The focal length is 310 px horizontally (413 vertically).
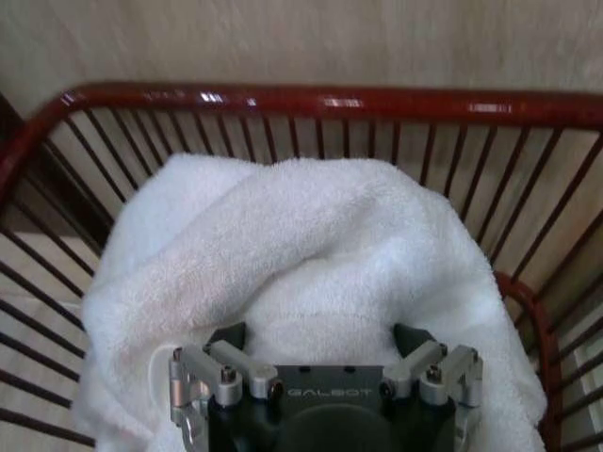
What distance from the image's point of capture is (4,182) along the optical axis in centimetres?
20.7
